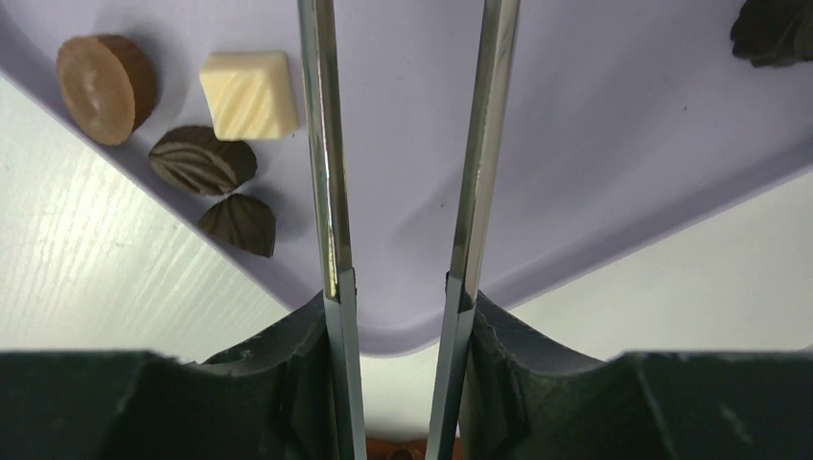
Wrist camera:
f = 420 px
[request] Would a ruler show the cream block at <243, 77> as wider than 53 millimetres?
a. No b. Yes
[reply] a
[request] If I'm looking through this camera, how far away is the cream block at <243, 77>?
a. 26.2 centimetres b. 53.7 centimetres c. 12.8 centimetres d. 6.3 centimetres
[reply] c
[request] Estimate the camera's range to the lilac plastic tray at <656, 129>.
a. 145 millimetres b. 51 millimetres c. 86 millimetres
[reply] a
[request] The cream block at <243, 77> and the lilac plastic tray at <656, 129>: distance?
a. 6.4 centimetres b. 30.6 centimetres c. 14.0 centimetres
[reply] c
